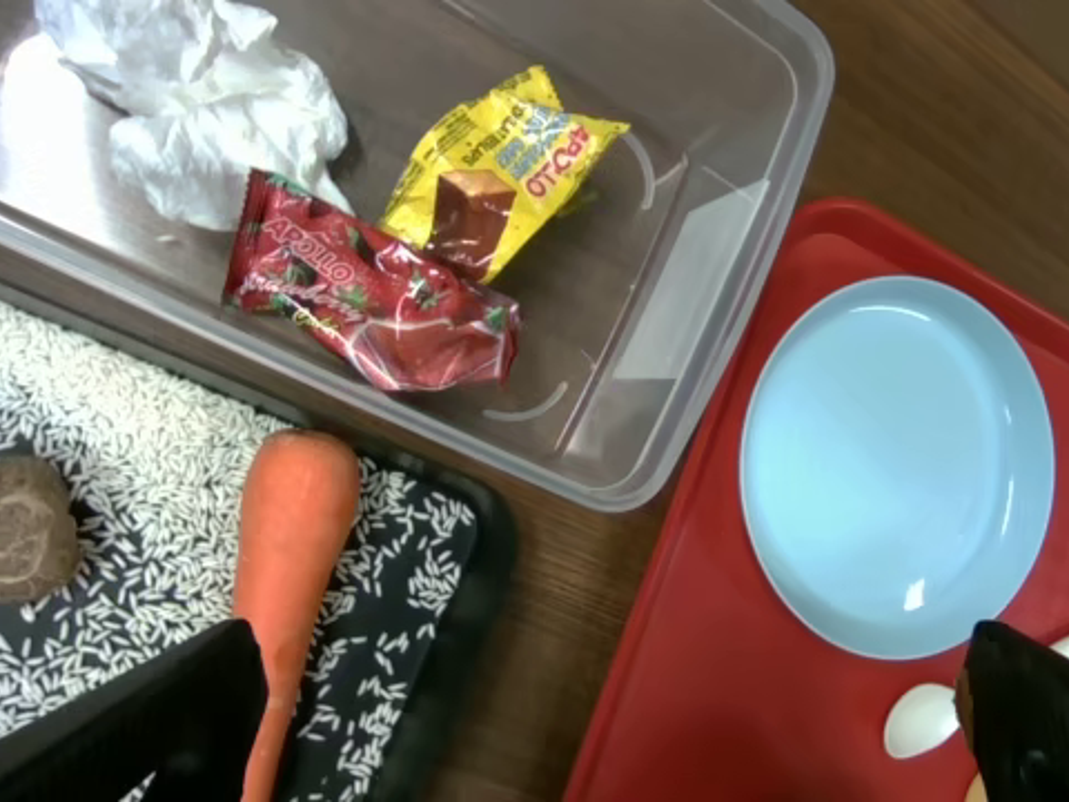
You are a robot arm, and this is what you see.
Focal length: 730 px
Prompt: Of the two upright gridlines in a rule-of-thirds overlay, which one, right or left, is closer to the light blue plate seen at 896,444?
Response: right

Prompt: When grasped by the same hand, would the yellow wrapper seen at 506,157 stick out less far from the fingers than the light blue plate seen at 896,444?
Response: yes

